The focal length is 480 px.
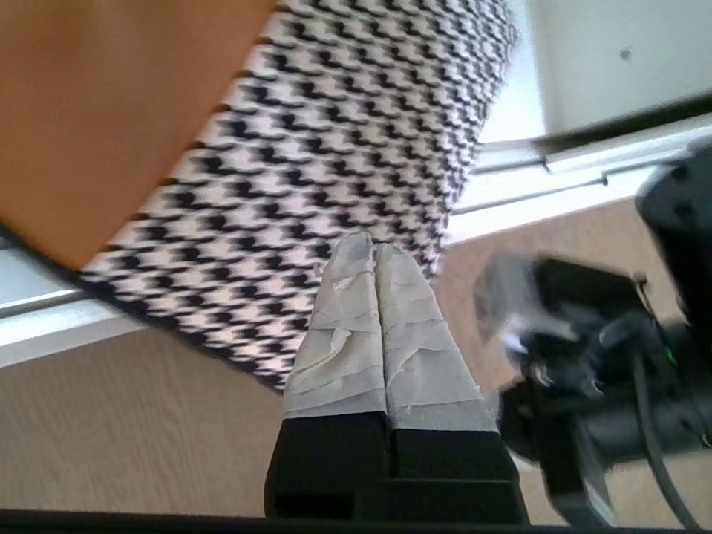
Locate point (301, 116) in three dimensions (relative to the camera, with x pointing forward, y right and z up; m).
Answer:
(0.258, -0.030, 0.081)

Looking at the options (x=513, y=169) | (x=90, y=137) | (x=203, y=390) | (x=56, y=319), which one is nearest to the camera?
(x=90, y=137)

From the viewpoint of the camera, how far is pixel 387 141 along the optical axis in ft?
0.972

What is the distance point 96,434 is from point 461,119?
36.3 centimetres

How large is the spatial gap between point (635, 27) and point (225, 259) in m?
0.546

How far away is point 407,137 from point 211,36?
13.2 centimetres

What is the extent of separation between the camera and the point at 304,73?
0.845 ft

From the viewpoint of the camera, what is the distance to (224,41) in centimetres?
23.7

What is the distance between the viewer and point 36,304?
285mm

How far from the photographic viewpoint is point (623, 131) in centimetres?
57.9

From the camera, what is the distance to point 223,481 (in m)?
0.418

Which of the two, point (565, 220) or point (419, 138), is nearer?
point (419, 138)

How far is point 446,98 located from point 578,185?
42.1 centimetres

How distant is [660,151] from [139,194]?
0.542 meters

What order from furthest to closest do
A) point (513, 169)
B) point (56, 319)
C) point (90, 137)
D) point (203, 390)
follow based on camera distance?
point (513, 169) > point (203, 390) > point (56, 319) > point (90, 137)

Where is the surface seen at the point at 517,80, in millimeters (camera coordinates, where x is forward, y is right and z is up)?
(596, 193, 225)

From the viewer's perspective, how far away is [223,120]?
0.235 metres

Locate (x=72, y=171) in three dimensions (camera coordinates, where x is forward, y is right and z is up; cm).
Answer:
(21.0, -12.9, 4.3)

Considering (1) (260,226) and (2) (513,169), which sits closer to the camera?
(1) (260,226)

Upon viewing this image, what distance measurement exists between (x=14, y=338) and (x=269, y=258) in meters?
0.168

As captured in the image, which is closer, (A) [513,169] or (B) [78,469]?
(B) [78,469]

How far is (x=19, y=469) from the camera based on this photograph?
1.067ft

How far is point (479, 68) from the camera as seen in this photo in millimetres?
365
